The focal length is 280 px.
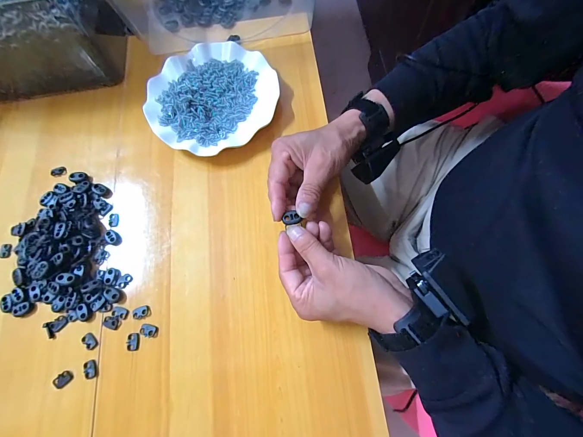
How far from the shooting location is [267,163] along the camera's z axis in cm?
37.7

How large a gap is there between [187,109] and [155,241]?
180 mm

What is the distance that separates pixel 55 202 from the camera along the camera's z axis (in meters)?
0.364

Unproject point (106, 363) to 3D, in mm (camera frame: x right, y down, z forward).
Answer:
(-203, 160, 307)

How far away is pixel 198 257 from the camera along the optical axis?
34.0 cm

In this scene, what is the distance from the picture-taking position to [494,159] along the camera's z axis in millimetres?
356

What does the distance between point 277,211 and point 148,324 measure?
197 millimetres

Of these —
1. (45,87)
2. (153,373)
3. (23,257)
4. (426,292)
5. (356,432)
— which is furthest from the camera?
(45,87)

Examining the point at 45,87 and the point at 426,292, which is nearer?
the point at 426,292

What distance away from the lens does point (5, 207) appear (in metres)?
0.377

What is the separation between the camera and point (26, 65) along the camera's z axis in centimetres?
37.2

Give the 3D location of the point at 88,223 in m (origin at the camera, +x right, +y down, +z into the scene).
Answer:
(-0.255, 0.006, 0.350)

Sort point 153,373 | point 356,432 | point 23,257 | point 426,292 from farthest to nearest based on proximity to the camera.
1. point 23,257
2. point 153,373
3. point 356,432
4. point 426,292

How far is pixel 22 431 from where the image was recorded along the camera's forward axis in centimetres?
29.1

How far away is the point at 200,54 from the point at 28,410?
0.489m

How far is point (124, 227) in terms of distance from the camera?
1.168ft

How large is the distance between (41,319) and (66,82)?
334 millimetres

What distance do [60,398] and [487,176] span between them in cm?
55.5

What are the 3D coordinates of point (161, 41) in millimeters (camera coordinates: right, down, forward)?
(-201, -275, 434)

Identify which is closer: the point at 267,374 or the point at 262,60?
the point at 267,374

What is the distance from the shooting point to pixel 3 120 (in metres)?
0.420

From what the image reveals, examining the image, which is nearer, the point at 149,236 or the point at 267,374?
the point at 267,374

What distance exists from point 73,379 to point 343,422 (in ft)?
0.953
